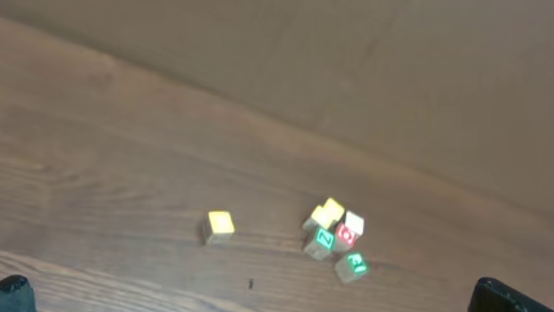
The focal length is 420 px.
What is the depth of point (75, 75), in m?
0.629
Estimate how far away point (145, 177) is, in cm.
56.4
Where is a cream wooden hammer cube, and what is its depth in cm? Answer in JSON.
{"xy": [219, 229], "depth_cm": 52.3}
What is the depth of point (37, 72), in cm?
60.2
